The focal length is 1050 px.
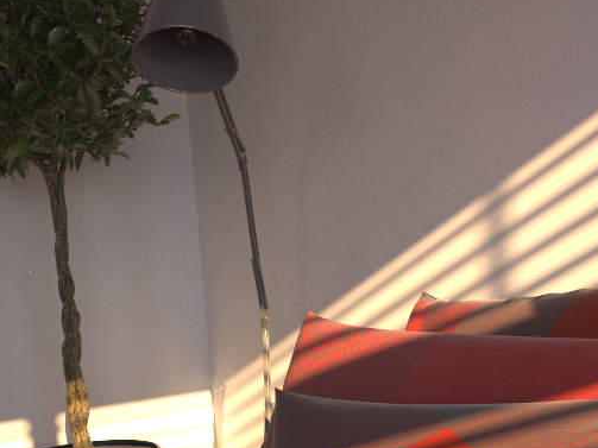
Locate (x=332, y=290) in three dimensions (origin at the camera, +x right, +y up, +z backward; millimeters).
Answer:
(88, -176, -2811)

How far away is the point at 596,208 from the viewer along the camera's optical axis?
196 cm

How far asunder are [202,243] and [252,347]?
44cm

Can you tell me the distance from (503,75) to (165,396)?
175cm

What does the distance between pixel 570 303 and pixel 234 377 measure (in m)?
1.83

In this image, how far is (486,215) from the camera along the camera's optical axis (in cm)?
224

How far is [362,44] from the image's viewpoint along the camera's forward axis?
2623 mm

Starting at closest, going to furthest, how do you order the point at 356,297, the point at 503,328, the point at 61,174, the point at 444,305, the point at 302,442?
the point at 302,442 < the point at 503,328 < the point at 444,305 < the point at 356,297 < the point at 61,174

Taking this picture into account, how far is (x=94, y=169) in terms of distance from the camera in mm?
3370

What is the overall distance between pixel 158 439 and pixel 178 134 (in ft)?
3.22

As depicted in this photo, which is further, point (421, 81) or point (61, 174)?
point (61, 174)

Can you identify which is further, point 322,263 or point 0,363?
point 0,363

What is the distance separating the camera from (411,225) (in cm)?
248

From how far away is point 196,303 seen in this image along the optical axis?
11.5 ft

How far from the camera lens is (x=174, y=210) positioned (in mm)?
3489

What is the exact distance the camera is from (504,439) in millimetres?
1282

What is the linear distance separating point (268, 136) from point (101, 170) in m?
0.61

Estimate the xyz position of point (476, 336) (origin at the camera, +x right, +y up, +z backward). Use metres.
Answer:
(0.27, -0.17, -1.59)

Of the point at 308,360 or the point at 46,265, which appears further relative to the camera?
the point at 46,265

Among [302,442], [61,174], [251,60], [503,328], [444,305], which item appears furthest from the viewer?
[251,60]

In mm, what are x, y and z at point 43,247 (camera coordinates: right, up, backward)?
(-760, -78, -3279)

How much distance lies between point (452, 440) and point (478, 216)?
1014 millimetres

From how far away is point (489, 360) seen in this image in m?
1.52
